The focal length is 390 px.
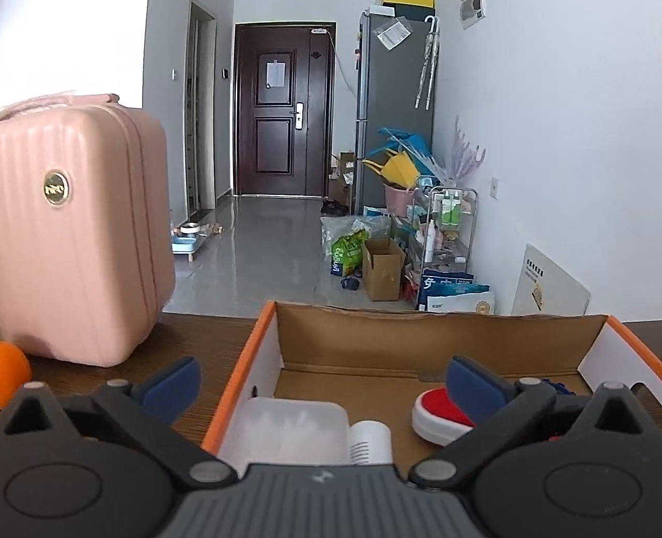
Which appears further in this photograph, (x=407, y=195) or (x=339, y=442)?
(x=407, y=195)

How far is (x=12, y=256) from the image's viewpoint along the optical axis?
0.25 m

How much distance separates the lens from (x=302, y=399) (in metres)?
0.30

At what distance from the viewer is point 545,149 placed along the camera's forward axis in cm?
114.9

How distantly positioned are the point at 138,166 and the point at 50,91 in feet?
9.19

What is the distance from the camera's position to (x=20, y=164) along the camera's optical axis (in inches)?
8.65

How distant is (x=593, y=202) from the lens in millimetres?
893

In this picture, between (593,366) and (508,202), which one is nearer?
(593,366)

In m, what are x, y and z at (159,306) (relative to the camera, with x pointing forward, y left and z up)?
(0.356, 0.170, -0.037)

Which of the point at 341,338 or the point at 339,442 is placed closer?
the point at 339,442

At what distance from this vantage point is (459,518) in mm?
47

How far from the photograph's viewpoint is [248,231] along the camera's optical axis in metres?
3.29

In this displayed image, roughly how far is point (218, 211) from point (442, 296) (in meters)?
2.91

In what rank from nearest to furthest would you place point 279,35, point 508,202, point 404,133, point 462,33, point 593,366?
point 593,366 < point 508,202 < point 462,33 < point 404,133 < point 279,35

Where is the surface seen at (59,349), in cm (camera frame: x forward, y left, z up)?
(28.9, 25.1, -7.6)

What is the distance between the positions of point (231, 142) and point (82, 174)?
4.45 metres

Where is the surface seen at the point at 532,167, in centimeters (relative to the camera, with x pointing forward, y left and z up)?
(125.9, -74.5, 37.4)

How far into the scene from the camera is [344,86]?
4.10m

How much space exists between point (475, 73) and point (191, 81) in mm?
2534

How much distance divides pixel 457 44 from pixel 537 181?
131.2 cm

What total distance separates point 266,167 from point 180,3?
2304mm

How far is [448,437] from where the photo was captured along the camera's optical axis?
23.3 centimetres

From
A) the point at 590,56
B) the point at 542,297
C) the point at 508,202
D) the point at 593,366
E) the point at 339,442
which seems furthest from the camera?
the point at 508,202
